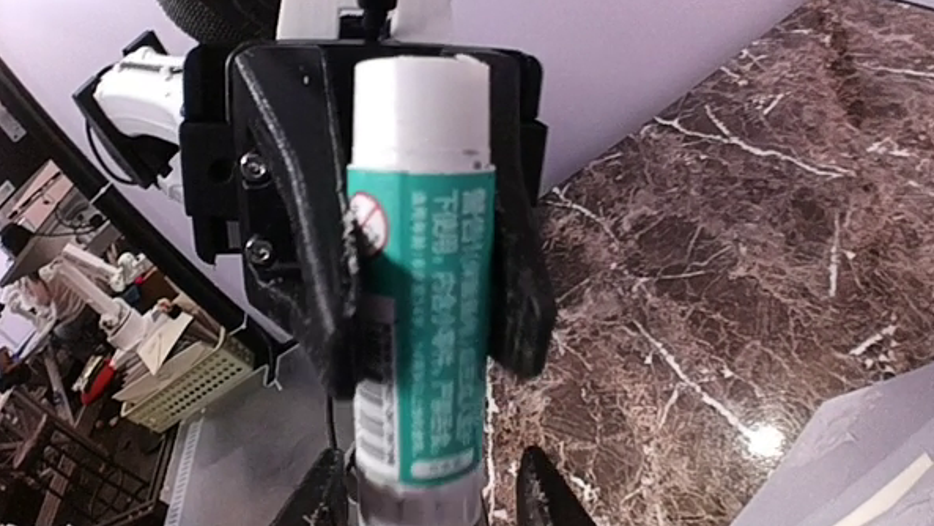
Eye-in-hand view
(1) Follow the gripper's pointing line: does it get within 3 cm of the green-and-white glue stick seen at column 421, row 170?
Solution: no
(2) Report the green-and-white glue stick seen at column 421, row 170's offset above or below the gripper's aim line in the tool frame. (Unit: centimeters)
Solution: up 5.9
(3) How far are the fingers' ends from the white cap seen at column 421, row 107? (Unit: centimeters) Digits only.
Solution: 6.7
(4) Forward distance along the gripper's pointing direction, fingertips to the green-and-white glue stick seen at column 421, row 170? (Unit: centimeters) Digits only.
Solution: 0.6
